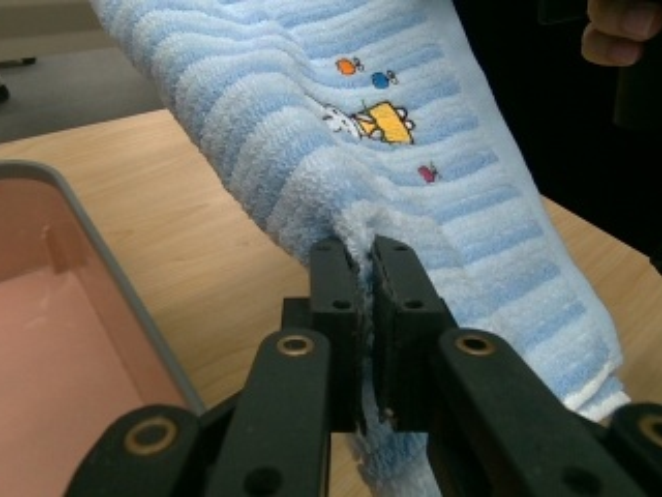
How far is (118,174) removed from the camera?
16.49 inches

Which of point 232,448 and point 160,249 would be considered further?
point 160,249

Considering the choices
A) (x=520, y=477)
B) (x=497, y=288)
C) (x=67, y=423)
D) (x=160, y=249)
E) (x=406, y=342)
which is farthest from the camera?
(x=160, y=249)

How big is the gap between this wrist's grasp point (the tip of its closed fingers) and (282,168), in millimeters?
33

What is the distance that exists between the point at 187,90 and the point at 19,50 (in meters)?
1.383

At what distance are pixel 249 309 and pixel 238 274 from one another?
36 mm

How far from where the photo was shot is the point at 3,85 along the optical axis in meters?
1.546

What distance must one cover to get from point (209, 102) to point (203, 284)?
0.739 feet

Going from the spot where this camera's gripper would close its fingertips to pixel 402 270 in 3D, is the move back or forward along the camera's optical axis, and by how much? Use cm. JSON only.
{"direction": "back", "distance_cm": 2.1}

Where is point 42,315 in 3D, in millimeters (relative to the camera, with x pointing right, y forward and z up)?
(-193, 290, -45)

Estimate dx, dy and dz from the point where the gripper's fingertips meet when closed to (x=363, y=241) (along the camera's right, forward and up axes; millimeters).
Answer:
(4, -1, 9)

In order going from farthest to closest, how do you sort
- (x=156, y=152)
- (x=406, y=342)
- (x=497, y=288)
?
(x=156, y=152)
(x=497, y=288)
(x=406, y=342)

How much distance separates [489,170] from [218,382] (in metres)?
0.201

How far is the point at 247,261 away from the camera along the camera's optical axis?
14.10 inches

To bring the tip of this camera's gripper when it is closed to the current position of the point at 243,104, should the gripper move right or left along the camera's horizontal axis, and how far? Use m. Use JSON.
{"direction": "left", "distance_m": 0.029}

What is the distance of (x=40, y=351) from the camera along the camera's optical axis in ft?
0.892

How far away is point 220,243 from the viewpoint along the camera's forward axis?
37.0 centimetres

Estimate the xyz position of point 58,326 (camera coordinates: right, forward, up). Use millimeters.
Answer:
(-179, 286, -51)

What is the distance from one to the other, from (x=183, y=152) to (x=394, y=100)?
329 millimetres

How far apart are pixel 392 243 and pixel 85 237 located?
204 mm

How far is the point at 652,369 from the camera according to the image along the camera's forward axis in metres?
0.340

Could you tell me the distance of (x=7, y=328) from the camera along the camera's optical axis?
0.919ft

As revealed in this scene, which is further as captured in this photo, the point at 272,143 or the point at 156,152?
the point at 156,152

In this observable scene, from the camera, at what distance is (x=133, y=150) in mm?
451

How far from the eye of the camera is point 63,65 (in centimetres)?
181.5

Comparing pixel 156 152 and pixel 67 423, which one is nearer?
pixel 67 423

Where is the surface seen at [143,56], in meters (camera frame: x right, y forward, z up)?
(-0.063, 0.148, 0.065)
